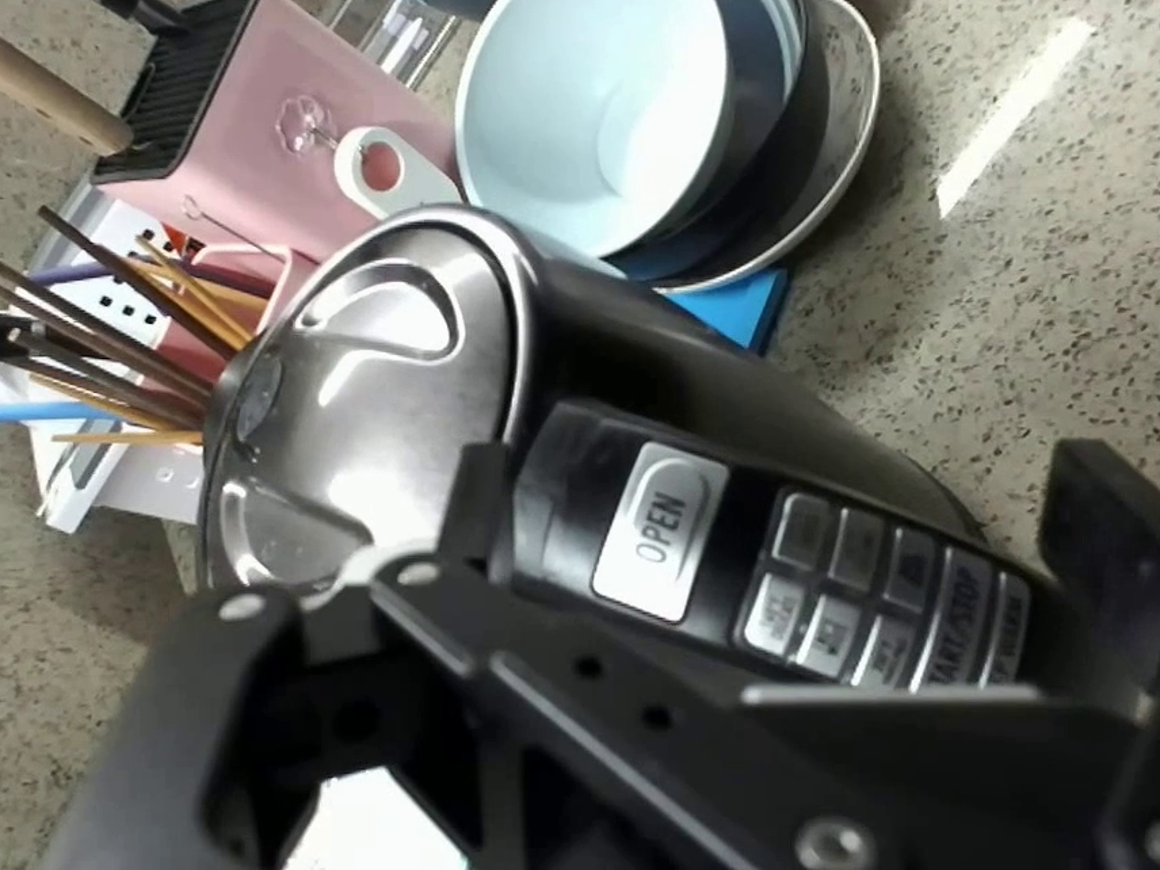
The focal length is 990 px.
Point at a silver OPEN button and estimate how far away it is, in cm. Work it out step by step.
Location: (660, 531)
Endpoints: (634, 608), (683, 452)
Size in the image = √((683 − 634)² + (608 − 452)²) = 164 px
Actual size ≈ 2.9 cm
Distance from the camera = focal length × actual size ÷ size in the image = 990 × 2.9 ÷ 164 = 17.5 cm
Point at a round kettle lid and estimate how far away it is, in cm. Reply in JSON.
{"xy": [376, 370], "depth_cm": 22.0}
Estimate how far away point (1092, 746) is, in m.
0.09
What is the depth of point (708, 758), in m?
0.08
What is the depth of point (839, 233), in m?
0.47
